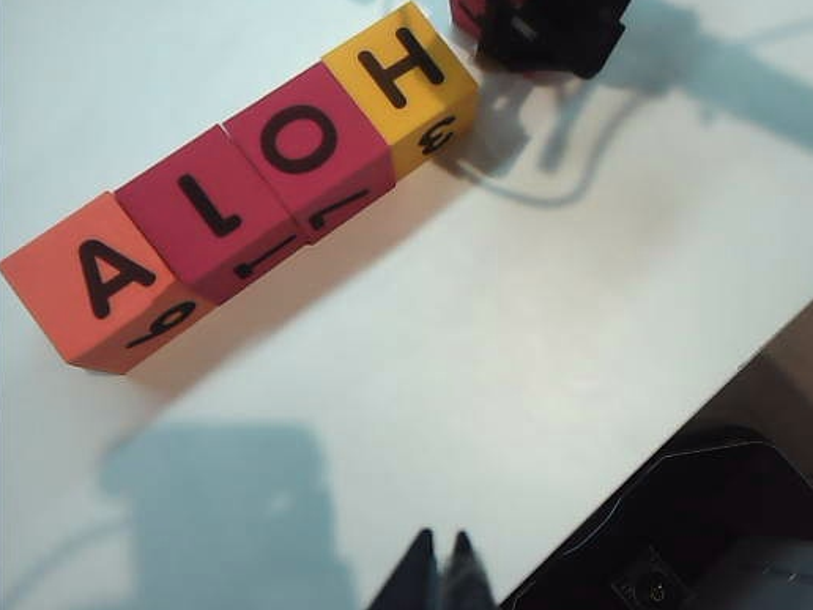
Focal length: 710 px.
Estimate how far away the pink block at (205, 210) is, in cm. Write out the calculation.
Actual size ≈ 6.4 cm
Endpoints: (166, 158), (255, 277)
Size in the image = √((255 − 166)² + (277 − 158)²) = 149 px
Distance from the camera = focal length × actual size ÷ size in the image = 710 × 6.4 ÷ 149 = 30.5 cm
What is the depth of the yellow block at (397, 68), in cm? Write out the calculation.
Actual size ≈ 6.1 cm
Endpoints: (371, 27), (445, 144)
Size in the image = √((445 − 371)² + (144 − 27)²) = 138 px
Distance from the camera = focal length × actual size ÷ size in the image = 710 × 6.1 ÷ 138 = 31.4 cm
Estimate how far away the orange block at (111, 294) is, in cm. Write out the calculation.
Actual size ≈ 6.6 cm
Endpoints: (58, 223), (152, 350)
Size in the image = √((152 − 58)² + (350 − 223)²) = 158 px
Distance from the camera = focal length × actual size ÷ size in the image = 710 × 6.6 ÷ 158 = 29.7 cm
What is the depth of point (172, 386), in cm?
32.7
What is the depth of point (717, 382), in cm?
35.3
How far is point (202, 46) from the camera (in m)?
0.360
